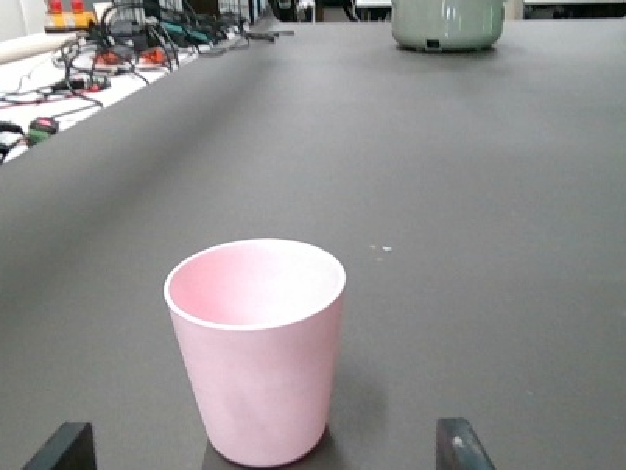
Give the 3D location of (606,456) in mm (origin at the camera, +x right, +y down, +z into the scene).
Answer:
(132, 99, 269)

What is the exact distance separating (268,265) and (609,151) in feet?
1.700

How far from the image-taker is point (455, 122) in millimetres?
793

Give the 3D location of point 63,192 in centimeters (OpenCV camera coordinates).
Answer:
(-24.9, -4.3, 59.8)

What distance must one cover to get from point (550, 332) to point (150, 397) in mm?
232

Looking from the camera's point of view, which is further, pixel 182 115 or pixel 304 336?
pixel 182 115

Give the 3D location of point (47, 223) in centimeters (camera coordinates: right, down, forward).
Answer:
(-23.4, -1.0, 52.9)

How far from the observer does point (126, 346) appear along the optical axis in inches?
14.08

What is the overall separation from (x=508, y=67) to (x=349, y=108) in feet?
1.377

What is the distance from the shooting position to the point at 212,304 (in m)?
0.286

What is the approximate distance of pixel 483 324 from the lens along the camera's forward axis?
36.7 centimetres

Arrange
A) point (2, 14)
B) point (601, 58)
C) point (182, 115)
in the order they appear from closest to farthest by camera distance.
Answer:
point (182, 115) → point (601, 58) → point (2, 14)

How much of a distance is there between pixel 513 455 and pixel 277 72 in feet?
3.251

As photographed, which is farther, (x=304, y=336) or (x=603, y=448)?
(x=603, y=448)

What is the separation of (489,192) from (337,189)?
14.3 centimetres

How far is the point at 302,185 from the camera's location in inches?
23.45

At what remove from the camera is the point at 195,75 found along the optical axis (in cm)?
116.7

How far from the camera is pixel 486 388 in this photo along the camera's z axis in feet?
1.032

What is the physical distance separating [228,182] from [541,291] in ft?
1.073

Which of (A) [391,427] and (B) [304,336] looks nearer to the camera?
(B) [304,336]

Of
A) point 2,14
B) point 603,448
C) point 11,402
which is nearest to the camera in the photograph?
point 603,448

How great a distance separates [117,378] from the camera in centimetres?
33.0

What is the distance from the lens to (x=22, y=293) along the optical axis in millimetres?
418
